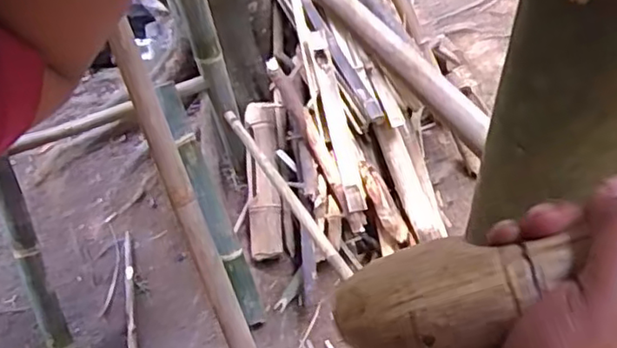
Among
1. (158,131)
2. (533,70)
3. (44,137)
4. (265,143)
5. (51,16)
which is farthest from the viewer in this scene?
(265,143)

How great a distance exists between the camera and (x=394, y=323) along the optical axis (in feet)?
0.800

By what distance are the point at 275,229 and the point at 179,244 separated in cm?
33.2

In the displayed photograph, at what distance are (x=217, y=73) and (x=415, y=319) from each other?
141.1 cm

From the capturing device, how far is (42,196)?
6.764 feet

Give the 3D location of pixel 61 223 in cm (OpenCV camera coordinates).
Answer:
(-78.1, 15.5, 196.8)

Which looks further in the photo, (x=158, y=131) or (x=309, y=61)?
(x=309, y=61)

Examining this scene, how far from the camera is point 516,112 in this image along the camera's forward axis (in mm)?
383

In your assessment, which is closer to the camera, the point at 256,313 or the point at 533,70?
the point at 533,70

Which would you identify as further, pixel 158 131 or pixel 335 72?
pixel 335 72

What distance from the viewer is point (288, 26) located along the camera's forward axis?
191.0 centimetres

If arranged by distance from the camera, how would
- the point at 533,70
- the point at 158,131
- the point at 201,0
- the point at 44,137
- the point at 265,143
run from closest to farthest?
the point at 533,70 → the point at 158,131 → the point at 201,0 → the point at 44,137 → the point at 265,143

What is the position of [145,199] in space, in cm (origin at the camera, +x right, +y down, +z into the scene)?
(-52.1, 8.2, 199.3)

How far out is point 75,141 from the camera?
2.136 m

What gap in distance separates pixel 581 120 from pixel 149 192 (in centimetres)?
178.3

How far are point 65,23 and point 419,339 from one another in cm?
22.2

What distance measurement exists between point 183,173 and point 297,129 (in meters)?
0.655

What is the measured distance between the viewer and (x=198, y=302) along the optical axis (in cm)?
176.5

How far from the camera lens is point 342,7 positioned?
68.2 cm

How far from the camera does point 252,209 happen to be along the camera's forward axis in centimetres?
177.6

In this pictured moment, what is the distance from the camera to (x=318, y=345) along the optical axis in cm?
166.6

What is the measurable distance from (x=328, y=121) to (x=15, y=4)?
139.1cm

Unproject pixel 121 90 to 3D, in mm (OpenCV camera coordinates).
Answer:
(-708, -317, 2355)
